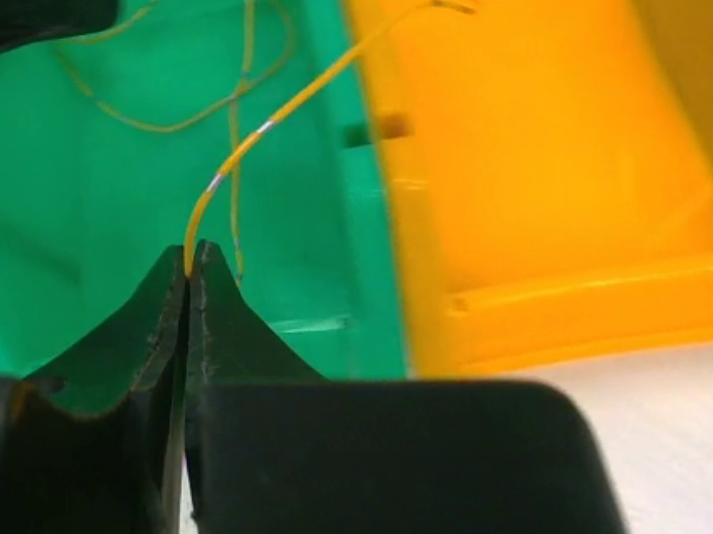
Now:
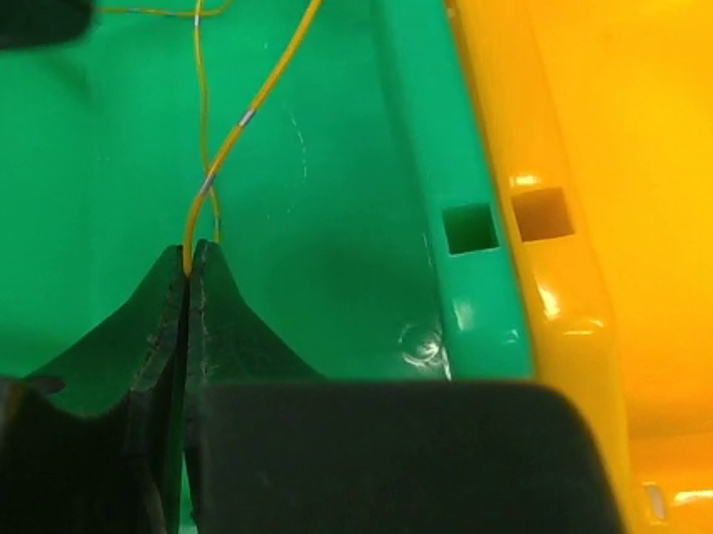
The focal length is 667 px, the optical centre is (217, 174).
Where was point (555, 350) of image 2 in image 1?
[398, 205]
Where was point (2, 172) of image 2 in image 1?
[29, 129]
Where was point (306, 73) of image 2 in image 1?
[248, 71]
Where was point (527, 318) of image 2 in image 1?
[384, 189]
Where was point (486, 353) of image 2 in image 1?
[362, 209]
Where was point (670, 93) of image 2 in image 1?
[491, 90]
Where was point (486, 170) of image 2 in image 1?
[364, 111]
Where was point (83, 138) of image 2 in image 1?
[76, 115]
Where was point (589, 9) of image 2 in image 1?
[443, 33]
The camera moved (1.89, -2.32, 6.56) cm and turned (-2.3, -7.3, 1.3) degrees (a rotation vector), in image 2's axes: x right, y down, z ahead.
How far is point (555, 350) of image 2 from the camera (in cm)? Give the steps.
Match in image 1: (398, 205)
Lens distortion: small
Without the rotation = (398, 205) rotated by (2.3, 7.3, -1.3) degrees = (493, 174)
Parallax in y = 174 - 350 = -176 px
Pixels from centre = 174 - 174 = 0 px
Depth = (focal length * move down - pixels from centre * move ahead) / parallax = (667 * (-2.32) - 0 * 6.56) / (-176) = (-1547.44 - 0) / (-176) = -1547.44 / (-176) = 8.8 cm
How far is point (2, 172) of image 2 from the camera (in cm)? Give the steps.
Match in image 1: (29, 129)
Lens distortion: small
Without the rotation = (29, 129) rotated by (2.3, 7.3, -1.3) degrees = (116, 107)
Parallax in x = 116 - 2 = 114 px
Pixels from centre = 116 - 217 = -101 px
Depth = (focal length * move right - pixels from centre * move ahead) / parallax = (667 * 1.89 - (-101) * 6.56) / 114 = (1260.63 - (-662.56)) / 114 = 1923.19 / 114 = 16.9 cm
